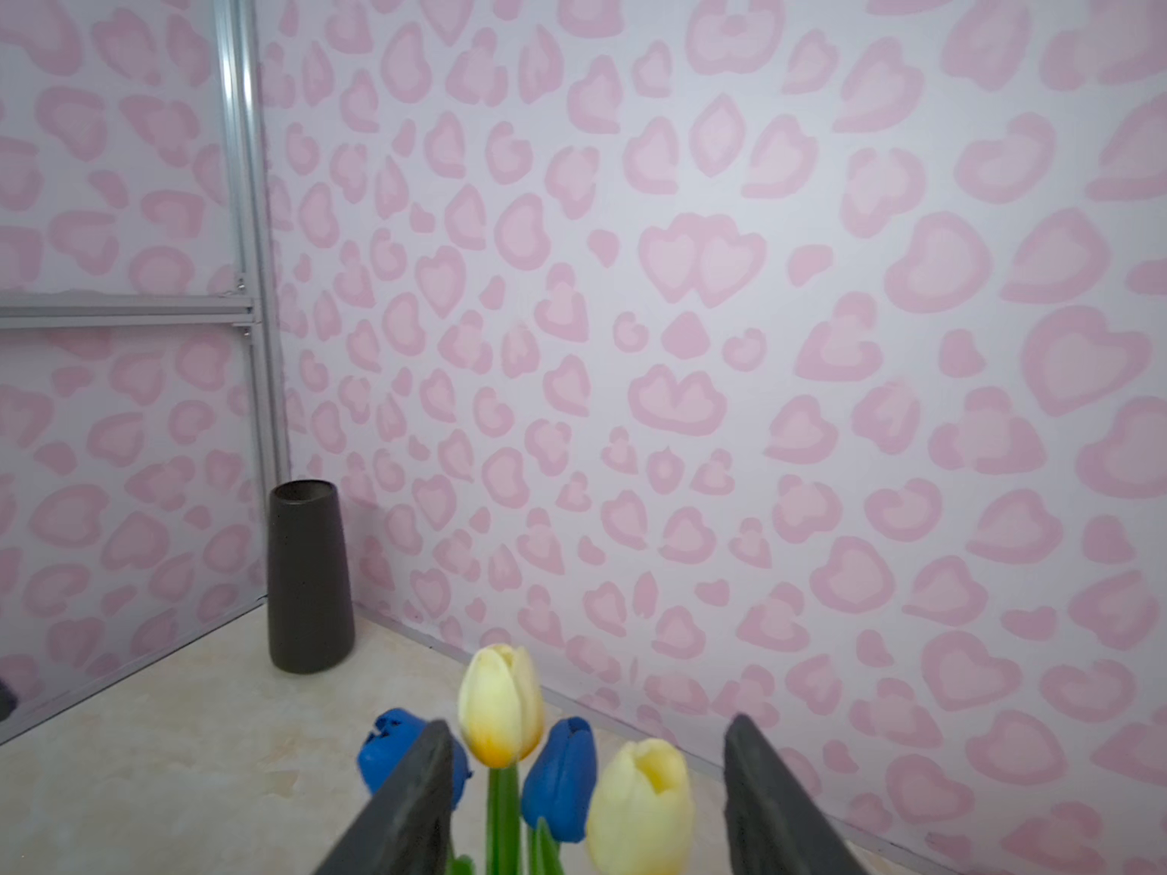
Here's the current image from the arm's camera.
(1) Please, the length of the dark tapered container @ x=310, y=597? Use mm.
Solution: Maybe 220 millimetres.
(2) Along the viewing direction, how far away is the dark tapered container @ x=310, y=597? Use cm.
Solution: About 60.2 centimetres.
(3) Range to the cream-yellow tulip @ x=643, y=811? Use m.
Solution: Roughly 0.157 metres.
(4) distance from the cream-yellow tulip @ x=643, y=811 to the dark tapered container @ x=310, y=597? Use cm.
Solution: I get 56.6 centimetres.
